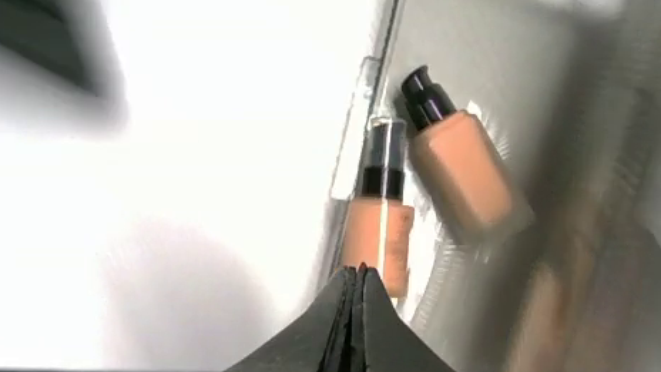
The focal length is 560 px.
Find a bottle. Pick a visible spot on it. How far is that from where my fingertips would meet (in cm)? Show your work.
Where the fingertips would meet: at (357, 281), depth ≈ 14.9 cm
Bottle: at (457, 161), depth ≈ 32.4 cm
Ahead = object depth - fingertip depth = 32.4 - 14.9 = 17.5 cm
Right of the fingertips ≈ 5.1 cm
Down from the fingertips ≈ -5.0 cm
Distance = √(ahead² + right² + down²) = √(17.5² + 5.1² + (-5.0)²) = 18.9 cm
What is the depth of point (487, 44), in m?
0.364
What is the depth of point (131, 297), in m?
0.313
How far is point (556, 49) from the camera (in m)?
0.372
